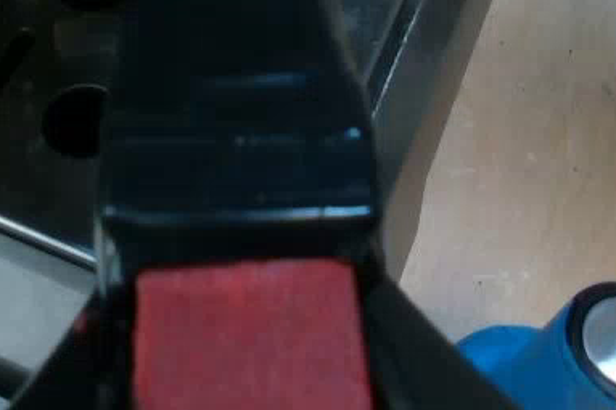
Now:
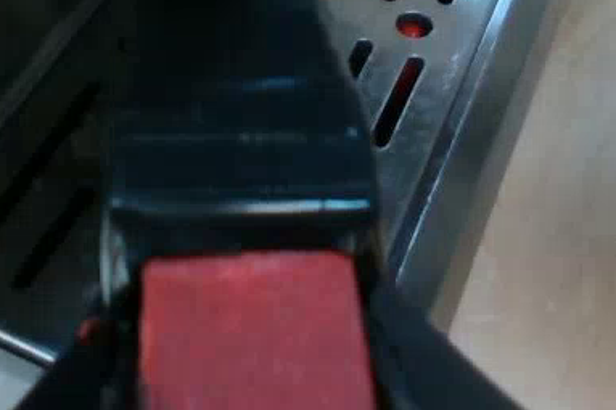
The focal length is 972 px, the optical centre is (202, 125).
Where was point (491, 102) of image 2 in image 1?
out of view
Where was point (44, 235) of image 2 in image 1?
out of view
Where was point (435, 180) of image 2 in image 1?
[411, 20]
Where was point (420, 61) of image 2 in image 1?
out of view
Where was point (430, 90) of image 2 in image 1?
out of view
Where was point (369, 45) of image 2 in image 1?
out of view
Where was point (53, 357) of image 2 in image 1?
on the gripper
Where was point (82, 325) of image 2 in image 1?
on the gripper
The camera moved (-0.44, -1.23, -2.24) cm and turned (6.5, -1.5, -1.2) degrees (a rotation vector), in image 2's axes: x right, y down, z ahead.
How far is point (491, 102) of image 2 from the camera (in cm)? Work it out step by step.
In image 1: out of view, so can't triangulate
Depth by eye ≈ 27.7 cm
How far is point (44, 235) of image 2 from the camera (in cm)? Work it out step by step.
In image 1: out of view, so can't triangulate
Depth by eye ≈ 24.5 cm
